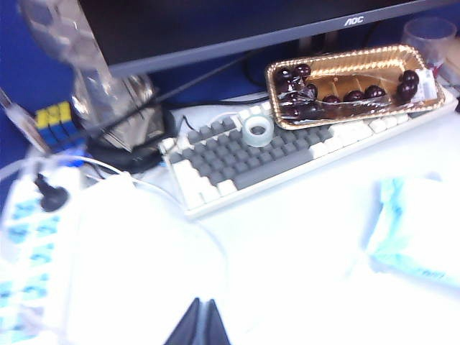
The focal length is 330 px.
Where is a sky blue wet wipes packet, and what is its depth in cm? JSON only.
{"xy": [415, 236], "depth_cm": 34.8}
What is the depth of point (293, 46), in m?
0.544
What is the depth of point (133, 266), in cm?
41.6
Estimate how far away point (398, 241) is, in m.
0.357
